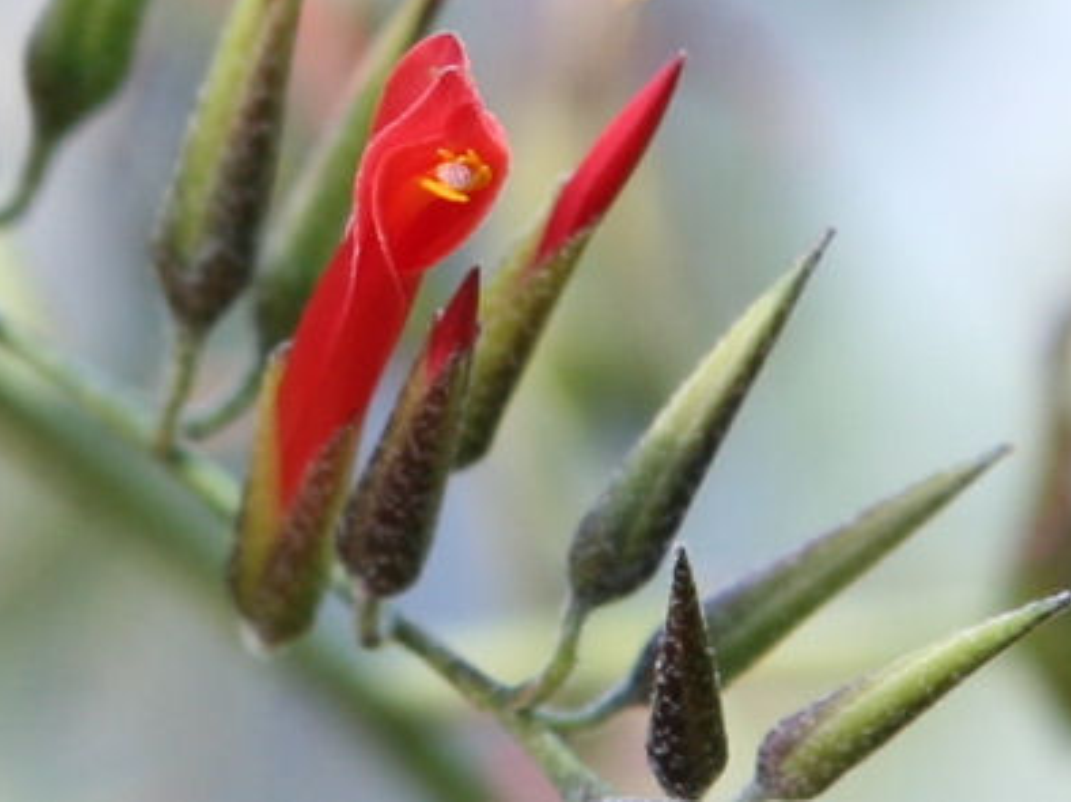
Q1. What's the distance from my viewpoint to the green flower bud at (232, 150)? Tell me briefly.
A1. Approximately 23.5 centimetres.

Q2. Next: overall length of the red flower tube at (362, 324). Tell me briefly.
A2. Roughly 3.3 centimetres at its longest.

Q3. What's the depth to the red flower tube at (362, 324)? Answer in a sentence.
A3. I'd say 21.7 centimetres.

